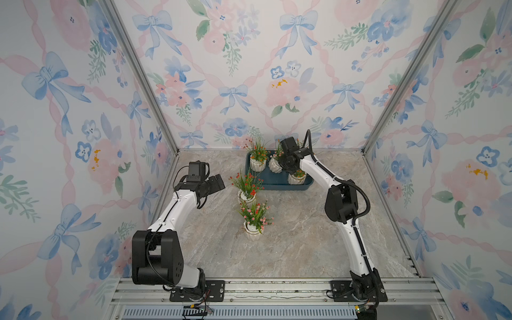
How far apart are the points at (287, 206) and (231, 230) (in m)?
0.30
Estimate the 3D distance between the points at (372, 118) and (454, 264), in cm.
73.8
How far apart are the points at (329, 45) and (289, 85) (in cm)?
22.7
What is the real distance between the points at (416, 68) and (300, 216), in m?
0.82
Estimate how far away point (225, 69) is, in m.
0.90
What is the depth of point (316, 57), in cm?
86.3
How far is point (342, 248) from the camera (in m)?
0.86
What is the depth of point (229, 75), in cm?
92.4
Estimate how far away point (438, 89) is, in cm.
79.7
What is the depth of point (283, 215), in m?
0.97
